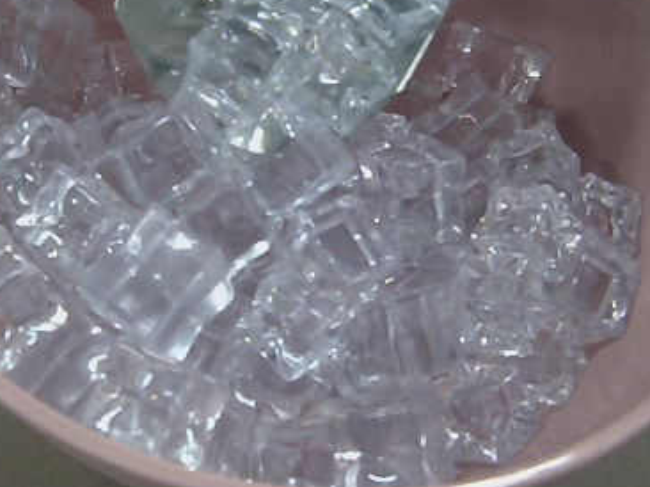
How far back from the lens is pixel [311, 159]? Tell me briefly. Measured from the camera, pixel [311, 159] is 7.9 inches away.
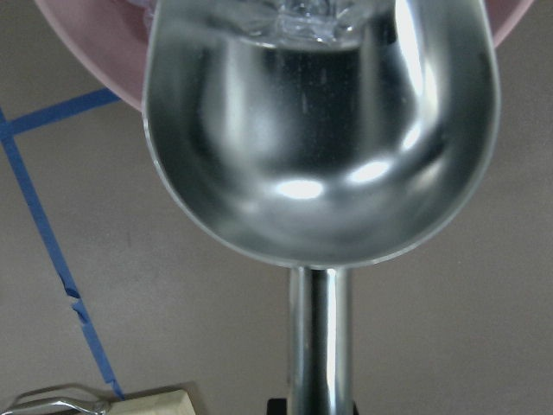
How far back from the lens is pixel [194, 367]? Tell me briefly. Measured from the camera, pixel [194, 367] is 11.7 inches away.
